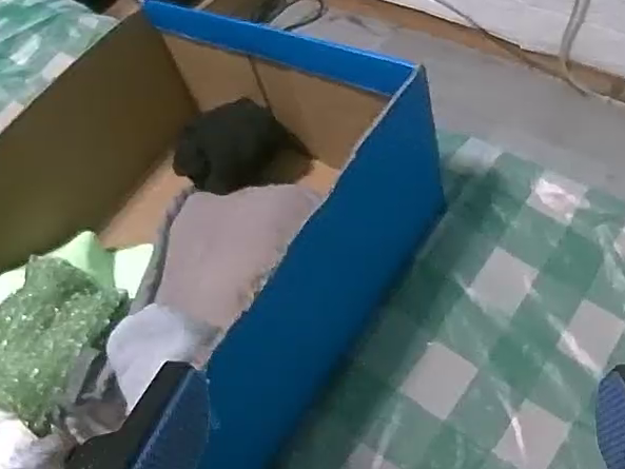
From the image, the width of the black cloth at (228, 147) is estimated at 67 mm.
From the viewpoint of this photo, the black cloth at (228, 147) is 386 mm away.
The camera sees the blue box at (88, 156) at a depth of 403 mm.
